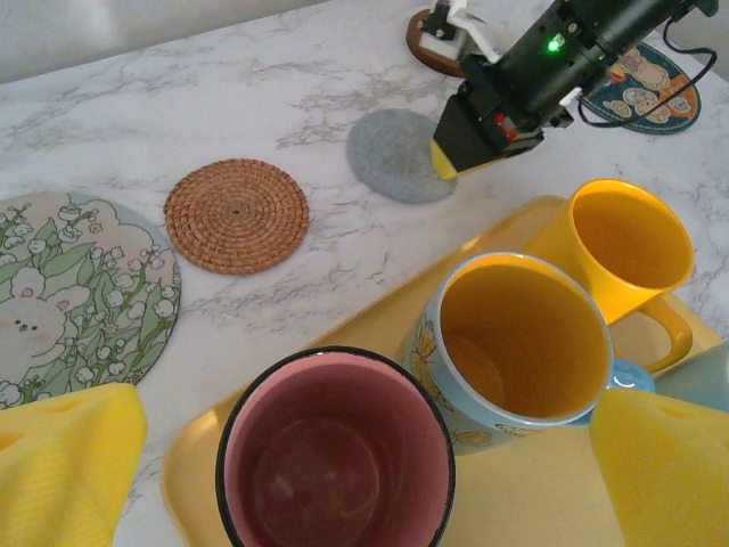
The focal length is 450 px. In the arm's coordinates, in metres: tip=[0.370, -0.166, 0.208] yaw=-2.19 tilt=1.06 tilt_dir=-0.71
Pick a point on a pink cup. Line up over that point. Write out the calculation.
Pink cup: at (336, 456)
Where the gripper would land: (314, 488)
Gap right in the image ≈ 0.011 m
Gap up in the image ≈ 0.017 m
Image right, in the arm's axes = (cos(yaw), sin(yaw)) = (cos(-2.19), sin(-2.19)) = (-0.580, -0.814)
Image up, in the arm's axes = (-sin(yaw), cos(yaw)) = (0.814, -0.580)
Move = gap right * image right + gap up * image up = 0.011 * (-0.580, -0.814) + 0.017 * (0.814, -0.580) = (0.007, -0.019) m
Goal = tip + move = (0.370, -0.166) + (0.007, -0.019) = (0.377, -0.185) m
Distance to move = sqrt(0.007^2 + (-0.019)^2) = 0.02025 m
Lined up to begin with (within 0.02 m)? 0.02025 >= 0.02, so no
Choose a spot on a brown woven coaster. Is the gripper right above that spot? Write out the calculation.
Brown woven coaster: at (236, 214)
Where the gripper would land: (314, 488)
Gap right in the image ≈ -0.072 m
Gap up in the image ≈ 0.188 m
Image right, in the arm's axes = (cos(yaw), sin(yaw)) = (cos(-2.19), sin(-2.19)) = (-0.580, -0.814)
Image up, in the arm's axes = (-sin(yaw), cos(yaw)) = (0.814, -0.580)
Move = gap right * image right + gap up * image up = -0.072 * (-0.580, -0.814) + 0.188 * (0.814, -0.580) = (0.195, -0.050) m
Goal = tip + move = (0.370, -0.166) + (0.195, -0.050) = (0.565, -0.216) m
Distance to move = sqrt(0.195^2 + (-0.050)^2) = 0.201 m
Lined up (within 0.02 m)? 0.201 >= 0.02, so no
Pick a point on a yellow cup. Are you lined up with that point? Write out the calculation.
Yellow cup: at (632, 245)
Where the gripper would land: (314, 488)
Gap right in the image ≈ 0.201 m
Gap up in the image ≈ 0.148 m
Image right, in the arm's axes = (cos(yaw), sin(yaw)) = (cos(-2.19), sin(-2.19)) = (-0.580, -0.814)
Image up, in the arm's axes = (-sin(yaw), cos(yaw)) = (0.814, -0.580)
Move = gap right * image right + gap up * image up = 0.201 * (-0.580, -0.814) + 0.148 * (0.814, -0.580) = (0.004, -0.249) m
Goal = tip + move = (0.370, -0.166) + (0.004, -0.249) = (0.374, -0.415) m
Distance to move = sqrt(0.004^2 + (-0.249)^2) = 0.249 m
Lined up (within 0.02 m)? 0.249 >= 0.02, so no
